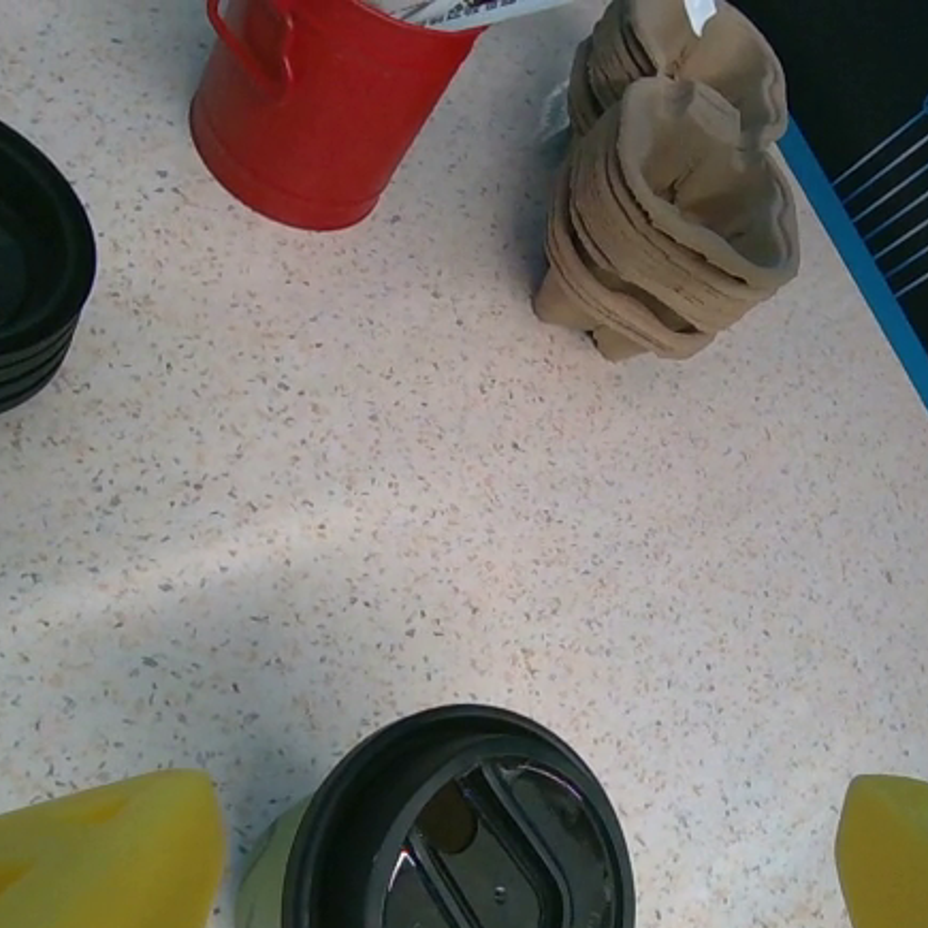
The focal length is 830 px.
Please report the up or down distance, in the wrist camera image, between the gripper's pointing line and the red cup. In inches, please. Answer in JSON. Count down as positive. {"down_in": -2.9}
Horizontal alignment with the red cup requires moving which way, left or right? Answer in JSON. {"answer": "left"}
